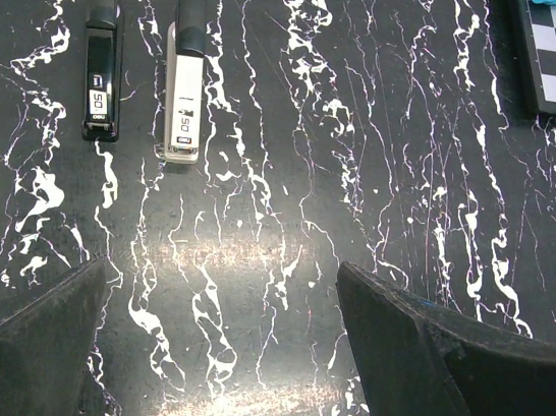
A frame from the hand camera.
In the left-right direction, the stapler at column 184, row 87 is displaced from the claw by 1.4 in to the left.
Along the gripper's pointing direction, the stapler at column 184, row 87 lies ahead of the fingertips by 9.1 in.
